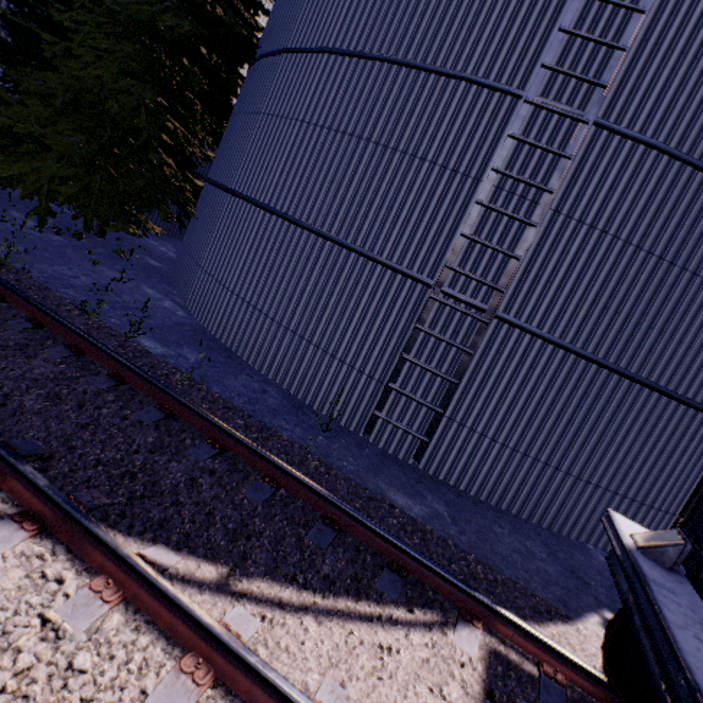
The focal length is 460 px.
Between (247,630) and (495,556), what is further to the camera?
(495,556)

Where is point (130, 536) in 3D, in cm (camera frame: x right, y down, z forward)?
(-168, 139, 364)

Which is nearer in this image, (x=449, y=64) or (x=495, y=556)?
(x=495, y=556)

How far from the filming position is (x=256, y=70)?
410 inches

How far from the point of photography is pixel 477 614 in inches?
176

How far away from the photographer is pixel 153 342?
7.76m

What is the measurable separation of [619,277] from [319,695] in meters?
6.47

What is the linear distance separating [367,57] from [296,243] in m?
3.43

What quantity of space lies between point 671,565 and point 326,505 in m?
3.03

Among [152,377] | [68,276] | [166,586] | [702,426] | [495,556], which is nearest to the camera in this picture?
[166,586]

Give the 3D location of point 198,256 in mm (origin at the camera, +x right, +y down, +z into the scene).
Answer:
(-3526, -2223, 10554)

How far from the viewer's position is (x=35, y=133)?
1104cm

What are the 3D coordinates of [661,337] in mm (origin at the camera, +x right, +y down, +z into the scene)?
(4689, -237, 6930)

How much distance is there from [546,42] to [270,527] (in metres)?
7.45

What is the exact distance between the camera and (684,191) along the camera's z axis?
646 cm

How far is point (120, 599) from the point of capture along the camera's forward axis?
309cm

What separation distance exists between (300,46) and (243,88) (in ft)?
10.2

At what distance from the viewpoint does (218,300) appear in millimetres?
9519

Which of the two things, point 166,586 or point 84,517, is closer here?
point 166,586

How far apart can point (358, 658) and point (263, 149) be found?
876 centimetres

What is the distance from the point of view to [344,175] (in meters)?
7.84

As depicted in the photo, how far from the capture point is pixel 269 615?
11.6ft

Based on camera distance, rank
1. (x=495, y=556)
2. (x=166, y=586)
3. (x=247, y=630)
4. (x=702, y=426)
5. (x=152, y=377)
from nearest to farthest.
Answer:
1. (x=166, y=586)
2. (x=247, y=630)
3. (x=152, y=377)
4. (x=495, y=556)
5. (x=702, y=426)
